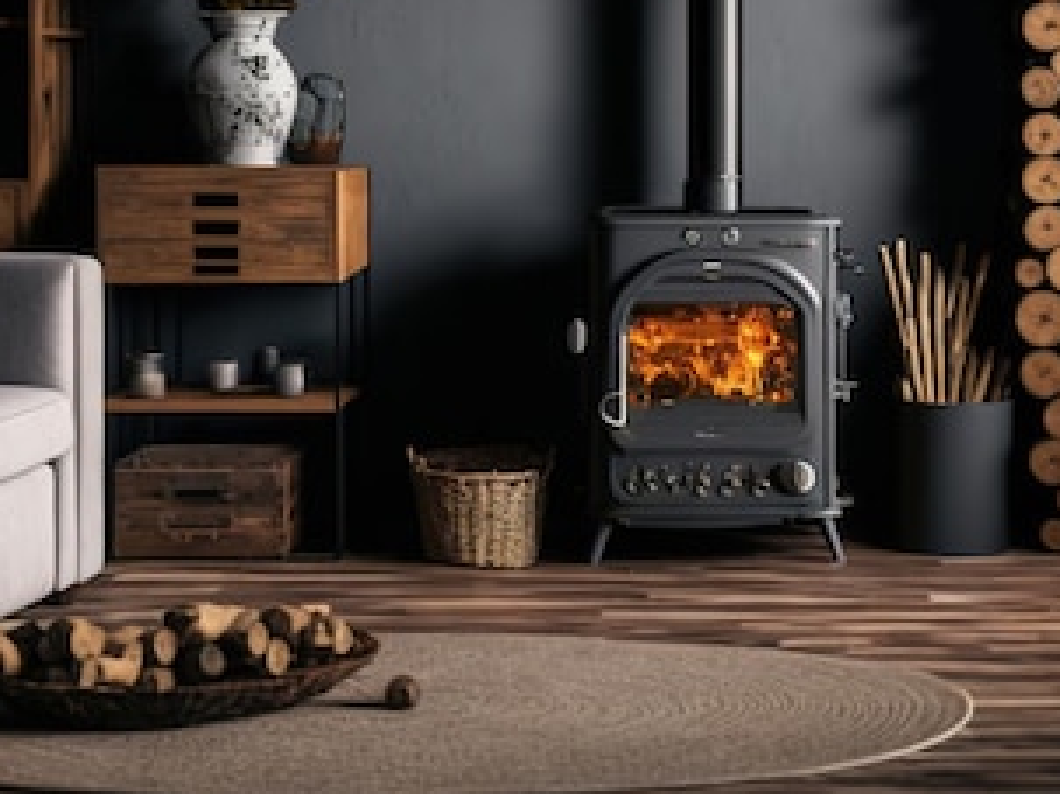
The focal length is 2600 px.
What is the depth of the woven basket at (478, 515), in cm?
563.3
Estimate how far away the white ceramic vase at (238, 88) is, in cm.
573.8
